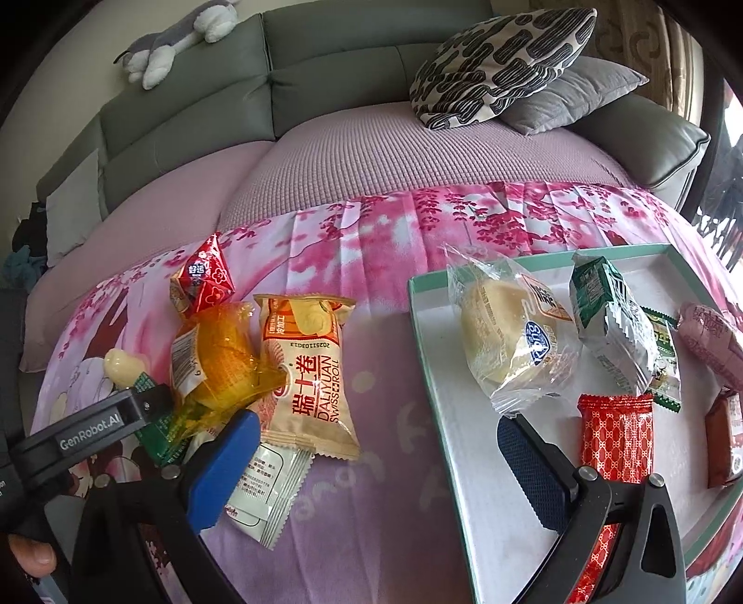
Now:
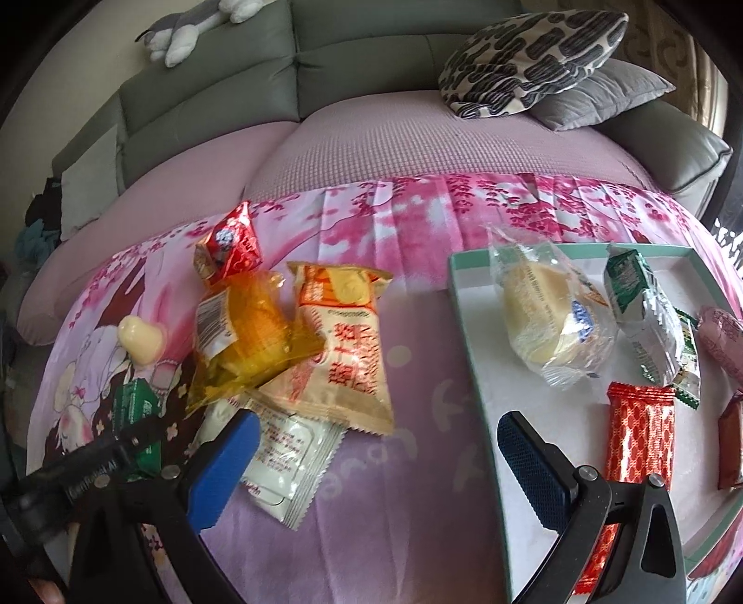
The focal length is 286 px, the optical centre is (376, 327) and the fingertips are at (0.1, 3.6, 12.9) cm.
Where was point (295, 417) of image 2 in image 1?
[265, 445]
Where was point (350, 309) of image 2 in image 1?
[311, 340]
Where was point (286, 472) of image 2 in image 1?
[260, 496]
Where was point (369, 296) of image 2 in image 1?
[330, 325]
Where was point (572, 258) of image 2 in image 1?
[538, 270]
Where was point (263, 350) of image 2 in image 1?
[231, 386]
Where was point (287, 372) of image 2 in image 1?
[254, 404]
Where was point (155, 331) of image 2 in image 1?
[138, 362]
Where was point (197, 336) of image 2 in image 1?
[172, 374]
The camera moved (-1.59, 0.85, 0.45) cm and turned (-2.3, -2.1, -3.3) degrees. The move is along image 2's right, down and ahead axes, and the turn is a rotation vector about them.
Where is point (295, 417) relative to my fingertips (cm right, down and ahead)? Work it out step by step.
Same point in image 1: (265, 445)
Lens distortion: too large to triangulate
Estimated depth ≈ 13.3 cm
Right of the camera ≈ -4.0 cm
Down from the camera ≈ 4.4 cm
From the fingertips = (right, down, depth) - fingertips = (-4.0, 4.4, 13.3) - (0.1, 3.6, 12.9) = (-4.1, 0.8, 0.4) cm
If I closed now, would that point be between the fingertips? maybe
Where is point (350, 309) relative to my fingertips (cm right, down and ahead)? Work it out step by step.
Same point in image 1: (311, 340)
Lens distortion: small
Without the rotation = (311, 340) rotated by (2.3, 2.1, 3.3) degrees = (322, 325)
Disparity in x = 322 - 350 = -28 px
Pixels from centre = 322 - 376 = -54 px
Depth = (focal length × move right - pixels from centre × move ahead) / disparity = (286 × (-1.59) - (-54) × 0.45) / (-28) = (-454.74 - (-24.3)) / (-28) = -430.44 / (-28) = 15.4 cm
Right of the camera = (x - centre x) × depth / focal length = (350 - 376) × 15.4 / 286 = -1.4 cm
Down from the camera = (y - centre y) × depth / focal length = (309 - 327) × 15.4 / 286 = -1.0 cm
From the fingertips = (right, down, depth) - fingertips = (-1.4, -1.0, 15.4) - (0.1, 3.6, 12.9) = (-1.5, -4.6, 2.5) cm
If I closed now, would that point be between the fingertips? no
